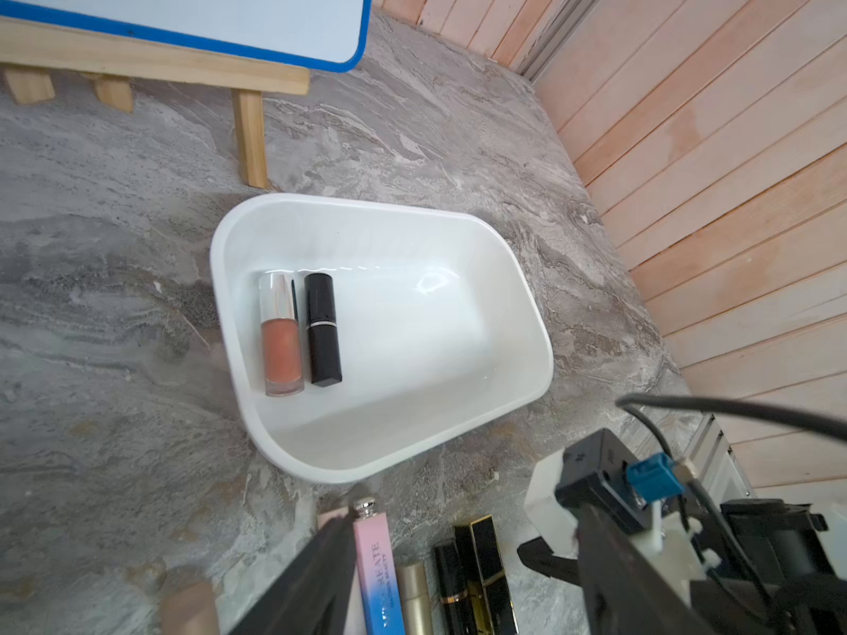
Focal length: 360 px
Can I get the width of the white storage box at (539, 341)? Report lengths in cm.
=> Approximately 16.2 cm.
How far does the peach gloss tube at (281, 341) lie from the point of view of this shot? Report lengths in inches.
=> Approximately 8.8 in.
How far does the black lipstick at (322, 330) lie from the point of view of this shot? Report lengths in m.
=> Approximately 0.240 m.
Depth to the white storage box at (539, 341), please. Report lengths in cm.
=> Approximately 31.5 cm.
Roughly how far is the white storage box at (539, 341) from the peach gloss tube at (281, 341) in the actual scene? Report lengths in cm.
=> Approximately 20.3 cm.
